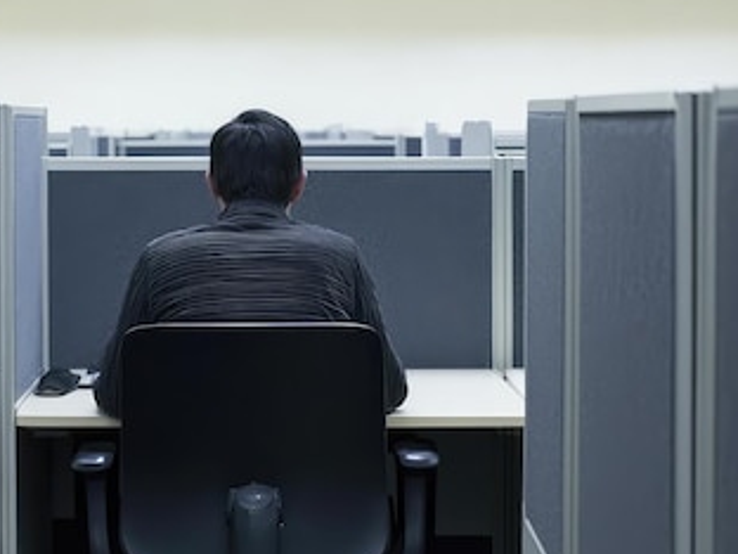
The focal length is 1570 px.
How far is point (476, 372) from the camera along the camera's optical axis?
115 inches

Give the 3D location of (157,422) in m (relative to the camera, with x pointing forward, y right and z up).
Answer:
(2.09, -0.28, -0.19)

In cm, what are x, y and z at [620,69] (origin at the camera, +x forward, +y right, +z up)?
(1153, 182, 150)

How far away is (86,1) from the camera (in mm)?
11361

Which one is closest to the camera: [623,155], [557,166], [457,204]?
[623,155]

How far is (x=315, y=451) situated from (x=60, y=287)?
0.93m

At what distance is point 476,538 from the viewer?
296 cm

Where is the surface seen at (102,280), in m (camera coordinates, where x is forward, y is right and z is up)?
(2.89, -0.49, -0.01)

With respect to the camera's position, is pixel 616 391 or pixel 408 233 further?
pixel 408 233

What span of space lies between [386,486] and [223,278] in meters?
0.40

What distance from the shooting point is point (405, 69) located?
1147cm

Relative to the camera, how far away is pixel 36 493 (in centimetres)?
270

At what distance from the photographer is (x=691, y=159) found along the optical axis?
1.30 m

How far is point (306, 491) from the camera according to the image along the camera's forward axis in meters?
2.13

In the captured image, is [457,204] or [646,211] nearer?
[646,211]

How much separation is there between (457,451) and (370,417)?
806 mm

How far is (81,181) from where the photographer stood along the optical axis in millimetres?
2873

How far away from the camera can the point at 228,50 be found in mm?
11411

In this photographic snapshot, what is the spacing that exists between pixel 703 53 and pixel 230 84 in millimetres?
3448

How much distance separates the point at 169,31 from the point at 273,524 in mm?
9630

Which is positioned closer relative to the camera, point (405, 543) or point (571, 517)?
point (571, 517)

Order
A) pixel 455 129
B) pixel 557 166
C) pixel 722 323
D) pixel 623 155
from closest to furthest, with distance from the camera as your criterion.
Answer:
pixel 722 323 → pixel 623 155 → pixel 557 166 → pixel 455 129

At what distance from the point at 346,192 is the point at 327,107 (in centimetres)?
853
